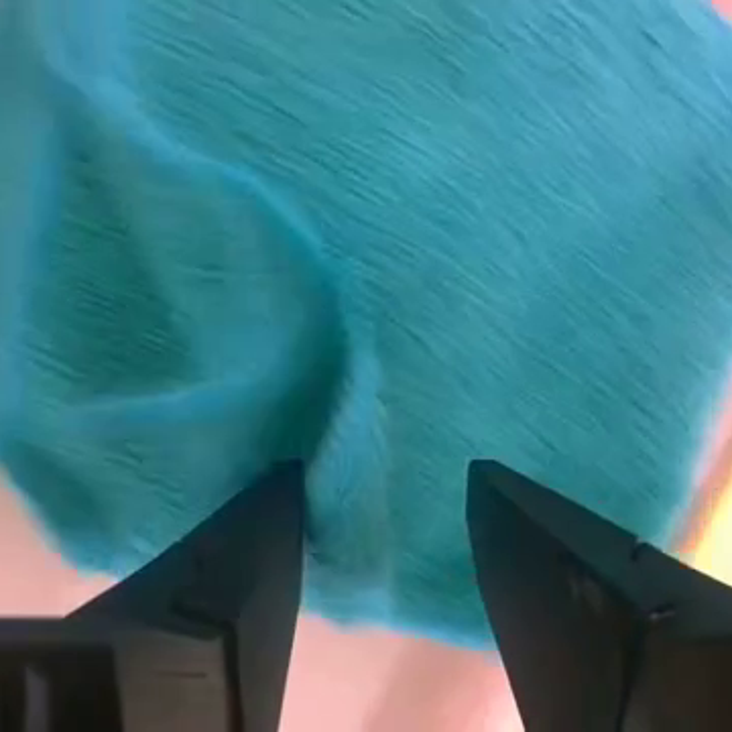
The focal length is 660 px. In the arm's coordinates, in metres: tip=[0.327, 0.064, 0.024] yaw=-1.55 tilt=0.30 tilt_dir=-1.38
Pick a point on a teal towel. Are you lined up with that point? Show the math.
Teal towel: pixel (342, 285)
Where the gripper would land: (329, 414)
Gap right in the image ≈ 0.004 m
Gap up in the image ≈ 0.027 m
Image right, in the arm's axes = (cos(yaw), sin(yaw)) = (cos(-1.55), sin(-1.55)) = (0.021, -1.000)
Image up, in the arm's axes = (-sin(yaw), cos(yaw)) = (1.000, 0.021)
Move = gap right × image right + gap up × image up = 0.004 × (0.021, -1.000) + 0.027 × (1.000, 0.021) = (0.027, -0.003) m
New position = tip + move = (0.327, 0.064) + (0.027, -0.003) = (0.354, 0.061) m
Distance to move = √(0.027² + (-0.003)²) = 0.027 m
Lined up (within 0.02 m)? 0.027 ≥ 0.02, so no
